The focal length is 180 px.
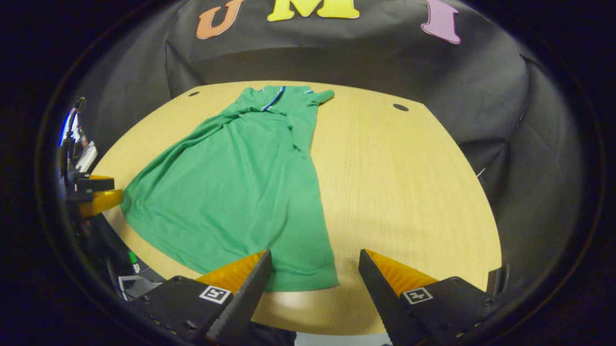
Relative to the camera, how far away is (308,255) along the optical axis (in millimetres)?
168

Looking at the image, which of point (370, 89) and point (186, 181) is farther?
point (370, 89)

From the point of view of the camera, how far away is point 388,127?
14.71 inches

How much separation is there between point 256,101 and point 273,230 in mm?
412

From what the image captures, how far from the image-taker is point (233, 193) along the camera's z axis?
22.5cm

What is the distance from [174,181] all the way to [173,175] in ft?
0.068

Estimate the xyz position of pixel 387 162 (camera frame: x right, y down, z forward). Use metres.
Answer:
(0.137, -0.021, 0.281)

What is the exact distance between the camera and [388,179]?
0.828ft

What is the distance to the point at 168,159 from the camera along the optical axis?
0.834 feet

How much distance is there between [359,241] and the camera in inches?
7.16

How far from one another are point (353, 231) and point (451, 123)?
670mm

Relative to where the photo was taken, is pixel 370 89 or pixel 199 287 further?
pixel 370 89

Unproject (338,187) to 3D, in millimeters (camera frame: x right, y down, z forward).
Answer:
(42, 23, 239)

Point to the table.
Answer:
(348, 321)

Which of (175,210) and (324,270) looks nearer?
(324,270)

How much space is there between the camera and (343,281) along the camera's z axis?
0.146m

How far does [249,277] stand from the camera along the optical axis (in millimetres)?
95

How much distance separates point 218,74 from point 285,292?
0.941 m
